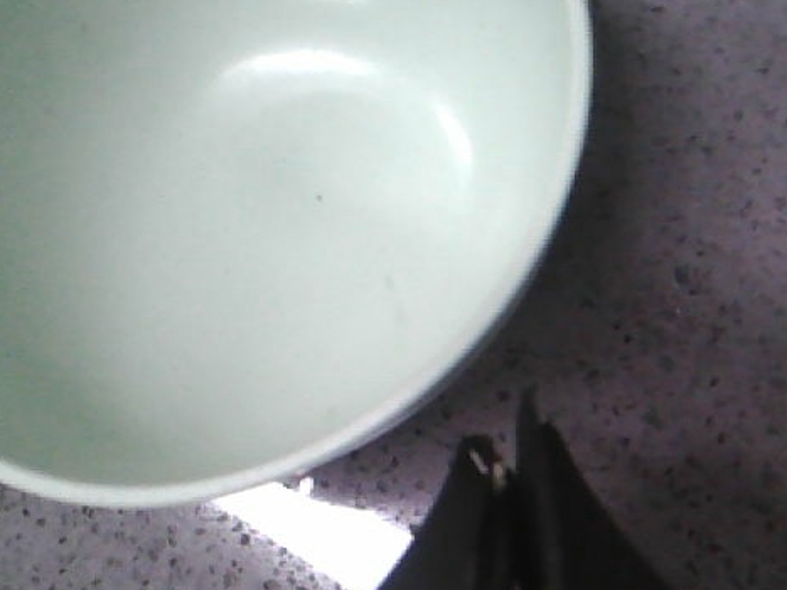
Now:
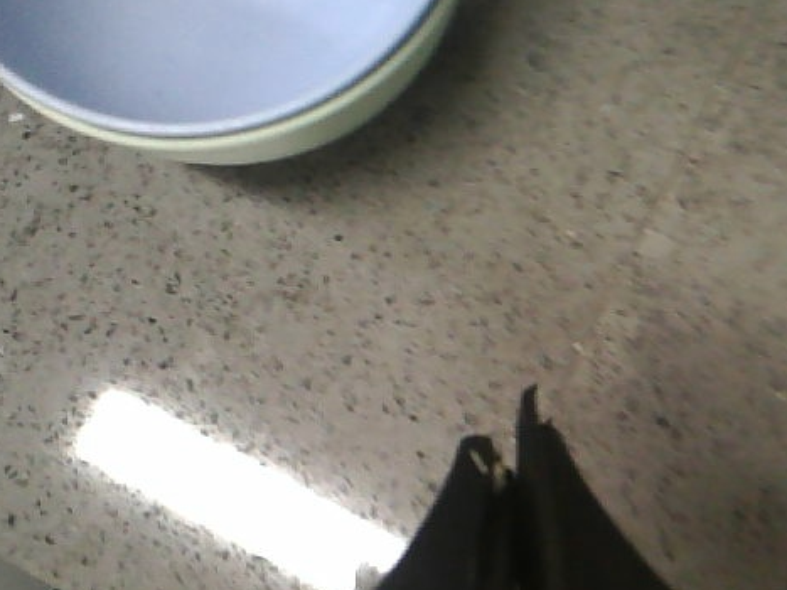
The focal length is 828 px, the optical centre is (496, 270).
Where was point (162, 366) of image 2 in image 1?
out of view
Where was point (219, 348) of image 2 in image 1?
out of view
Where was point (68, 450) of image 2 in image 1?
out of view
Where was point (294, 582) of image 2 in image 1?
out of view
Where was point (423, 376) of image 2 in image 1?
out of view
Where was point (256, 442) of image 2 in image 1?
out of view
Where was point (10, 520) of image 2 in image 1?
out of view
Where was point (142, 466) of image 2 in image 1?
out of view
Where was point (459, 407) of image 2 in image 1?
out of view
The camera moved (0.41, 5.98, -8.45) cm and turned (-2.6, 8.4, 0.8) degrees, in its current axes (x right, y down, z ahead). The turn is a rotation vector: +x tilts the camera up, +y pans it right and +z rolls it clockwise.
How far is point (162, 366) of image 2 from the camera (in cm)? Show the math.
Same point in image 1: out of view, so can't triangulate
Depth ≈ 24.1 cm
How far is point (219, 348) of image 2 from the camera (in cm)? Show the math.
Same point in image 1: out of view, so can't triangulate
Depth ≈ 24.2 cm
